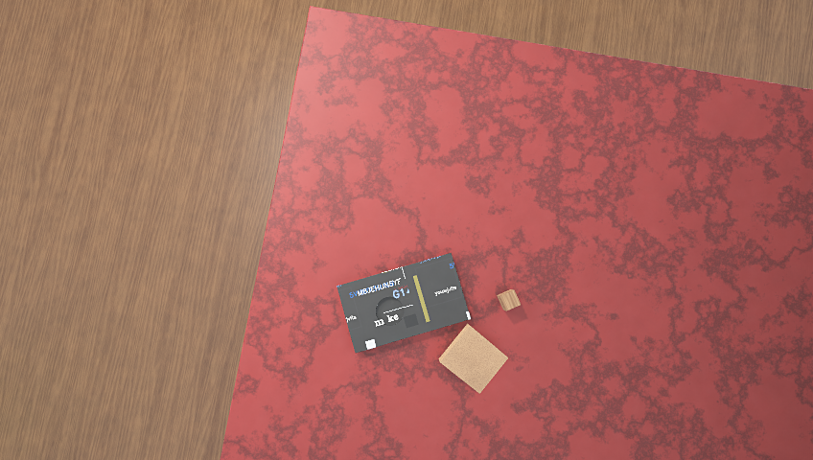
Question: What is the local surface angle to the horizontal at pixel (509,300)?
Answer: 0 degrees

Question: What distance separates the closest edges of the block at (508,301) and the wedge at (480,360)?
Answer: 4.7 centimeters

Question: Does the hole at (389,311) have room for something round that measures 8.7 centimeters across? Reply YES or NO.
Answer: NO

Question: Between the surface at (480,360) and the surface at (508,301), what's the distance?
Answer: 9.1 centimeters

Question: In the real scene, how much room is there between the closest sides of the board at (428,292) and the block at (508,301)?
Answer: 4.6 centimeters

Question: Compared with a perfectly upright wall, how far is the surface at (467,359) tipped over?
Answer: 72 degrees

